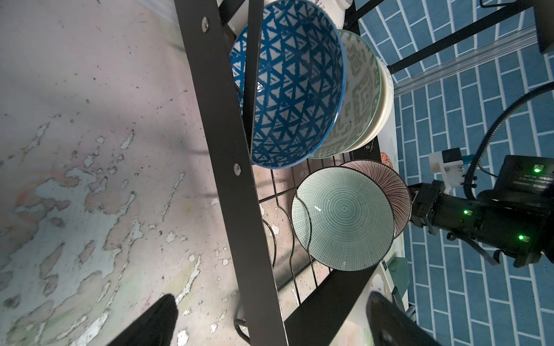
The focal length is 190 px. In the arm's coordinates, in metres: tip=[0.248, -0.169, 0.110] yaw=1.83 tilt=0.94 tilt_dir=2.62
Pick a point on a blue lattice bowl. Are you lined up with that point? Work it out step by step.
Blue lattice bowl: at (303, 67)
Going straight down, the gripper lands at: (183, 266)
Error right in the picture ≈ 0.066 m
Error up in the picture ≈ 0.166 m
Picture right, in the arm's axes = (cos(yaw), sin(yaw)) = (cos(1.83), sin(1.83)) = (-0.256, 0.967)
Picture up, in the arm's axes = (-sin(yaw), cos(yaw)) = (-0.967, -0.256)
Move = error right * picture right + error up * picture up = 0.066 * (-0.256, 0.967) + 0.166 * (-0.967, -0.256) = (-0.177, 0.021) m
Target = tip + move = (0.248, -0.169) + (-0.177, 0.021) = (0.071, -0.148) m
Length of the move = sqrt((-0.177)^2 + 0.021^2) = 0.178 m
Lined up (within 0.02 m)? 0.178 >= 0.02, so no
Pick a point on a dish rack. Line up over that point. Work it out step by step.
Dish rack: at (310, 327)
Going straight down, the gripper lands at: (183, 266)
Error right in the picture ≈ 0.105 m
Error up in the picture ≈ -0.061 m
Picture right, in the arm's axes = (cos(yaw), sin(yaw)) = (cos(1.83), sin(1.83)) = (-0.256, 0.967)
Picture up, in the arm's axes = (-sin(yaw), cos(yaw)) = (-0.967, -0.256)
Move = error right * picture right + error up * picture up = 0.105 * (-0.256, 0.967) + (-0.061) * (-0.967, -0.256) = (0.032, 0.117) m
Target = tip + move = (0.248, -0.169) + (0.032, 0.117) = (0.280, -0.052) m
Length of the move = sqrt(0.032^2 + 0.117^2) = 0.121 m
Lined up before moving (within 0.02 m)? 0.121 >= 0.02, so no
